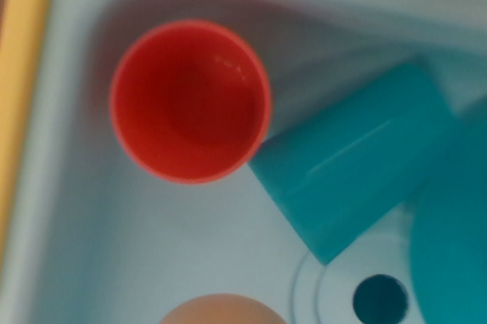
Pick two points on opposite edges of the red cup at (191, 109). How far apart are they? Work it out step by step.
Actual span ~ 4.1 cm
Edge pixels: (191, 21), (191, 183)
Span in pixels = 183 - 21 = 162 px
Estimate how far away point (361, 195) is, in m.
0.243
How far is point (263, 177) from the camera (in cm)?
24.8
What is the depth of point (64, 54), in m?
0.209
